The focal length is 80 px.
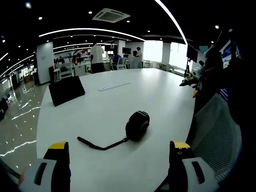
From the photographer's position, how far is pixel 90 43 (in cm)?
566.9

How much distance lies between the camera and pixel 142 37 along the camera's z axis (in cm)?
527.3

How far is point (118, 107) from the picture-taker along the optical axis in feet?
1.40

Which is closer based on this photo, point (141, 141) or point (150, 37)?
point (141, 141)

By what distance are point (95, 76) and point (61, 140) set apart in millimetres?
886

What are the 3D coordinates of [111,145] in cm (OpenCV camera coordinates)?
(-3.8, 13.8, 24.0)

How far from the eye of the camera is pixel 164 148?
231 mm

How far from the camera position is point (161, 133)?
0.939 ft

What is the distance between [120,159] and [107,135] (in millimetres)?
99

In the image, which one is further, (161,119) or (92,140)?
(161,119)

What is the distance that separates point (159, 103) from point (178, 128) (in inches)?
8.12

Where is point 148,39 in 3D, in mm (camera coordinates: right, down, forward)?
(1970, -5012, 5242)

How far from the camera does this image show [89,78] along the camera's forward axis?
2.829 ft

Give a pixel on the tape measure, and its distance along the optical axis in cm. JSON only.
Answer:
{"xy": [138, 124], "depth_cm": 23.5}

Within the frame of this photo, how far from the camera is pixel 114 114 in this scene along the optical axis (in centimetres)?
37.6

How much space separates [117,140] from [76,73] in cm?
394.2

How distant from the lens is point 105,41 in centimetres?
618.0

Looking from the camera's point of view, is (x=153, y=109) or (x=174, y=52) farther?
(x=174, y=52)
